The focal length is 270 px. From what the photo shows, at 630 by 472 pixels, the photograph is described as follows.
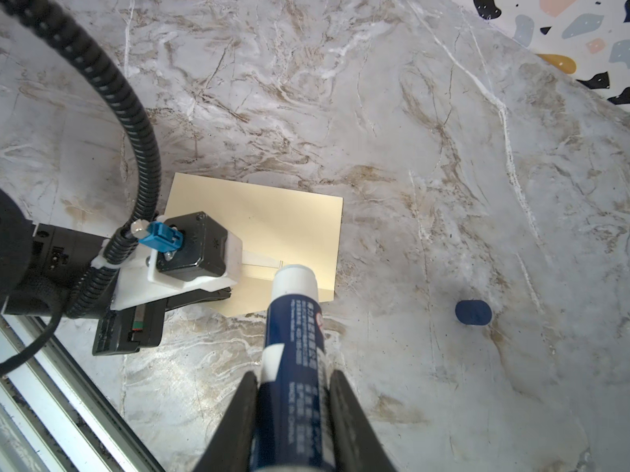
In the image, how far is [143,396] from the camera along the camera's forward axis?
26.9 centimetres

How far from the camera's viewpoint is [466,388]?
0.304m

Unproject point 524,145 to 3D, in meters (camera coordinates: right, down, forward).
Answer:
(0.284, -0.117, 0.387)

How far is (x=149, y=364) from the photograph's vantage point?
0.909 feet

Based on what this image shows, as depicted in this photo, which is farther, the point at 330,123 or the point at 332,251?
the point at 330,123

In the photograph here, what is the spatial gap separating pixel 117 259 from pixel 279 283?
0.099 metres

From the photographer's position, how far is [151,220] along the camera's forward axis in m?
0.136

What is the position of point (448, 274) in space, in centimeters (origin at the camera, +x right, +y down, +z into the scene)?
(15.8, 4.3, 33.3)

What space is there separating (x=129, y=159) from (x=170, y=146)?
0.179 feet

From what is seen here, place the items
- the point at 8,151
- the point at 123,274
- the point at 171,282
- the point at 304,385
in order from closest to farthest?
the point at 304,385 → the point at 171,282 → the point at 123,274 → the point at 8,151

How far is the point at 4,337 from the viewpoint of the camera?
26.7cm

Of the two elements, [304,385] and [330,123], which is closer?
[304,385]

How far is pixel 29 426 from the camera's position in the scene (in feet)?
0.823

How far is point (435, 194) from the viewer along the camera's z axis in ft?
1.171

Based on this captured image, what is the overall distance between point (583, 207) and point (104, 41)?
2.301ft

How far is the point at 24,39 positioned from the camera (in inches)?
14.11

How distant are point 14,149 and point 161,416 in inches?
14.76

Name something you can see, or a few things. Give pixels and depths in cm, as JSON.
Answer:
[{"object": "counter", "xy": [412, 142], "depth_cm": 37.3}, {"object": "glue stick", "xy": [292, 327], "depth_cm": 10.2}]
